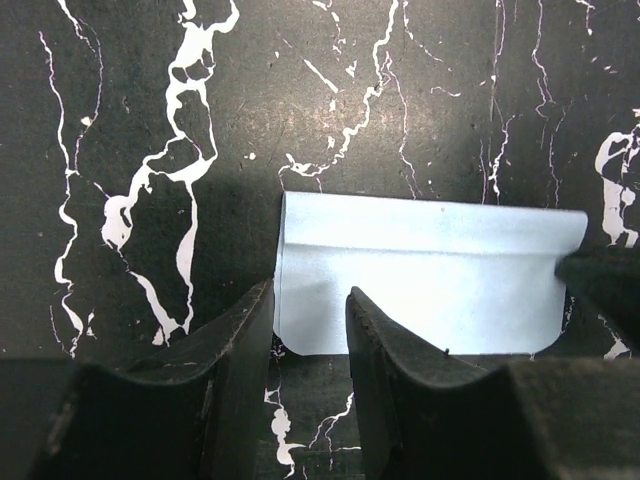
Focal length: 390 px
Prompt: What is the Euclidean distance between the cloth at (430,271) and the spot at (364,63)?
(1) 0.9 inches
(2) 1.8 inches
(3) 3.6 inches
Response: (3)

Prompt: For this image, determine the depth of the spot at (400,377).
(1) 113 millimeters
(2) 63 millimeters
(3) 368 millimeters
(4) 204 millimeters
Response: (2)

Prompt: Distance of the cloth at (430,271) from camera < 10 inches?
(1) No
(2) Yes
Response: (2)

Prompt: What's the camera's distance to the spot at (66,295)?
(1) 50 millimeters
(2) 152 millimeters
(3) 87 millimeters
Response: (2)

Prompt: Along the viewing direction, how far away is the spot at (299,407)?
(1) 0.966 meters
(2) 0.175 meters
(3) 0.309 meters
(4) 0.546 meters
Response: (2)

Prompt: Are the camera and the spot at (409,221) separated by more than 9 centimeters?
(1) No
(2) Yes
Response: (2)

